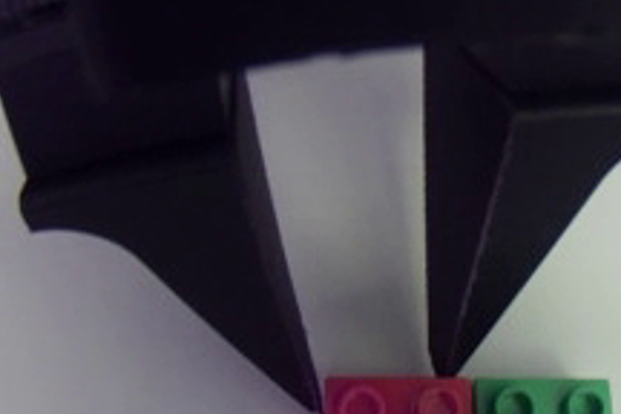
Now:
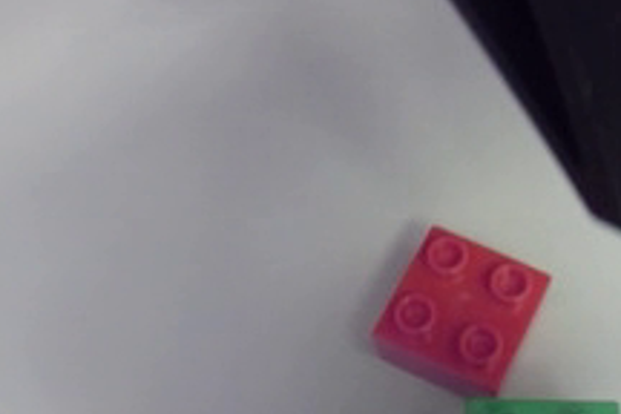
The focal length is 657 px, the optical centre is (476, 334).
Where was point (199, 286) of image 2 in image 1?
out of view
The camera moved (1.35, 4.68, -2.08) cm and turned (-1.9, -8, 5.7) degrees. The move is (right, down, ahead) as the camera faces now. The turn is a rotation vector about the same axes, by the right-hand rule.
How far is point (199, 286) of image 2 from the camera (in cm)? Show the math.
Same point in image 1: out of view, so can't triangulate
Depth: about 16.9 cm
